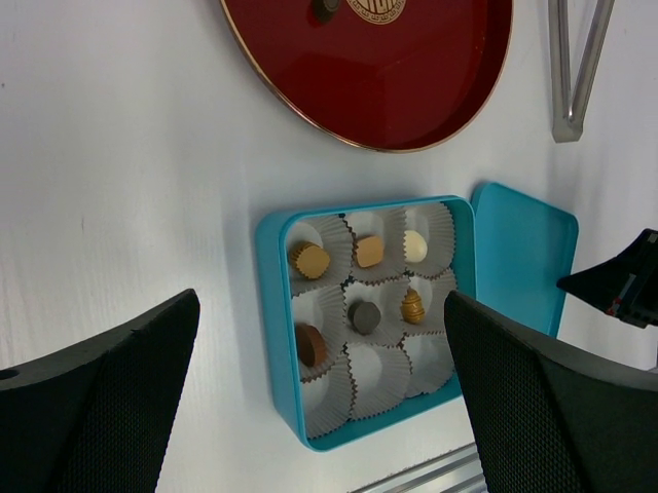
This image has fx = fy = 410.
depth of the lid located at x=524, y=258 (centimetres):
47.6
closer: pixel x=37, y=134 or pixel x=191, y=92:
pixel x=37, y=134
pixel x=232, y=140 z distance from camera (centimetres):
30.9
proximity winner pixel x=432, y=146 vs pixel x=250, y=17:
pixel x=250, y=17
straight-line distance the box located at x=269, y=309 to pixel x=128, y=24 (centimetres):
22.4
